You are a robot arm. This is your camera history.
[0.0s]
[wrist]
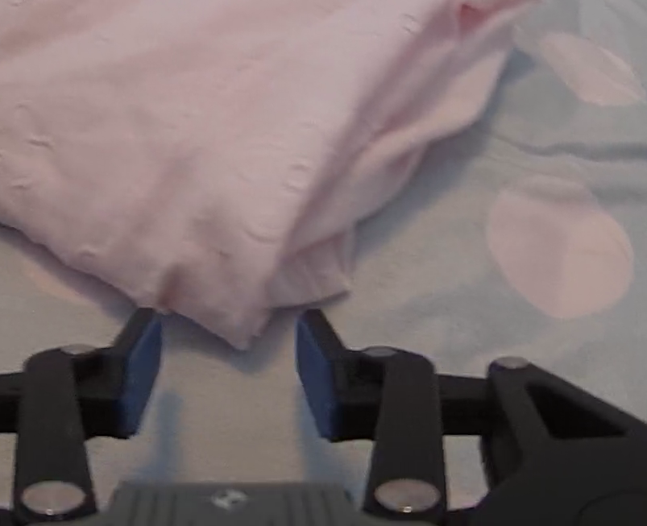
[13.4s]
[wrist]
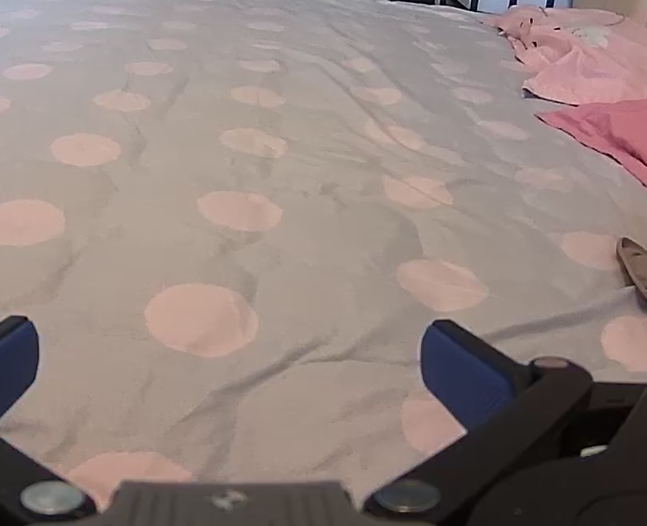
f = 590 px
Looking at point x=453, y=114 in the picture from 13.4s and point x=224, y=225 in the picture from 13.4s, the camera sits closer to point x=224, y=225 in the picture from 13.4s.
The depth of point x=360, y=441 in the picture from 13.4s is 31.8 cm.
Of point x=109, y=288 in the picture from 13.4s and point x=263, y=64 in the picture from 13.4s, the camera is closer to point x=109, y=288 in the picture from 13.4s.
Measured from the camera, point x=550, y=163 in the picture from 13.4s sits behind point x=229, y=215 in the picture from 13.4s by 19.5 cm.
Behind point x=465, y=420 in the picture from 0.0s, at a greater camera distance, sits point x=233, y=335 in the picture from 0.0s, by 9.1 cm.
